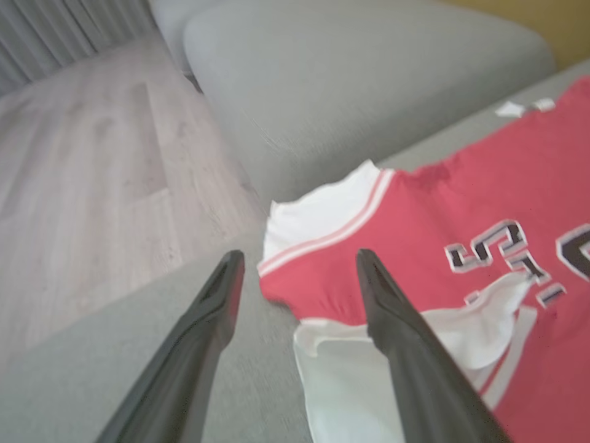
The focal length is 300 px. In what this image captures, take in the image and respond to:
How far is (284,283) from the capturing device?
23.5cm

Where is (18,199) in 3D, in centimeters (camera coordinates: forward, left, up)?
(124.6, 117.6, 9.4)

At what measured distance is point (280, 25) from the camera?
0.741 m

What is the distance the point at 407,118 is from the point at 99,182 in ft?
3.891

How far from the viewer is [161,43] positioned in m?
2.345

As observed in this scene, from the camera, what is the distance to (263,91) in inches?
22.01

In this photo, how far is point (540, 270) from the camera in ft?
0.637

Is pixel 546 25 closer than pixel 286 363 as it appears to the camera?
No

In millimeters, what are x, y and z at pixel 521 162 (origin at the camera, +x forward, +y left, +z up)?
(270, -208, 55)

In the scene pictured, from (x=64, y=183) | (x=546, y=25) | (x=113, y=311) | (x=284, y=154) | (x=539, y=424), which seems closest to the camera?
(x=539, y=424)

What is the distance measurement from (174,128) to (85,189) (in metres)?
0.434

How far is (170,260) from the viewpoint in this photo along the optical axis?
82.0 centimetres

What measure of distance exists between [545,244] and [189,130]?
1312 mm

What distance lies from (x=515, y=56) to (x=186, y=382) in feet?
2.140

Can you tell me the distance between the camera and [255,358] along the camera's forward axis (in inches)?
8.38

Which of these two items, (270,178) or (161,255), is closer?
(270,178)

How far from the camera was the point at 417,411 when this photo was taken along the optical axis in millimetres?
61

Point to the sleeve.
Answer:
[348, 369]
